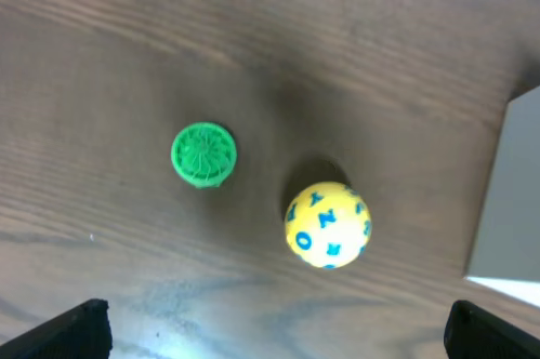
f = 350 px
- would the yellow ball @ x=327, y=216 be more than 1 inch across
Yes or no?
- Yes.
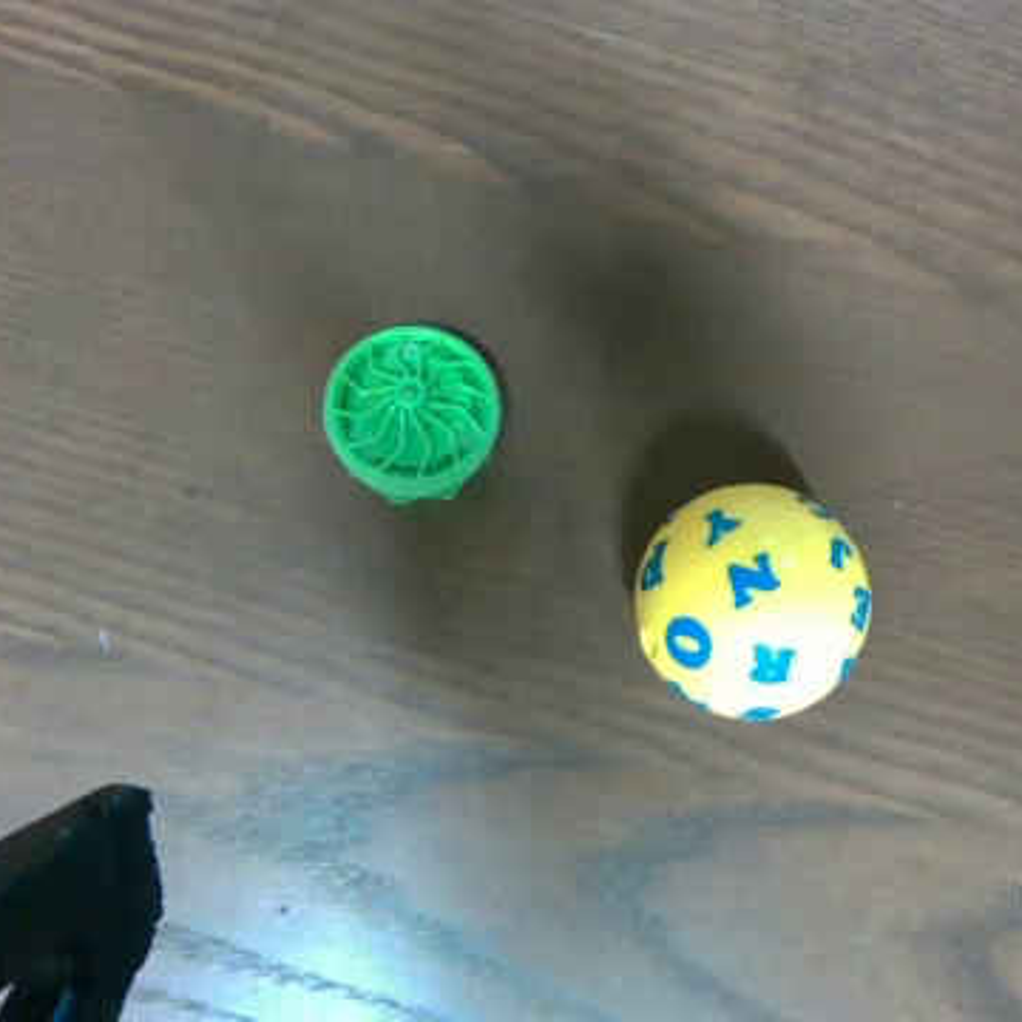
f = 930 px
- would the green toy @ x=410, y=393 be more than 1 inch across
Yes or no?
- Yes.
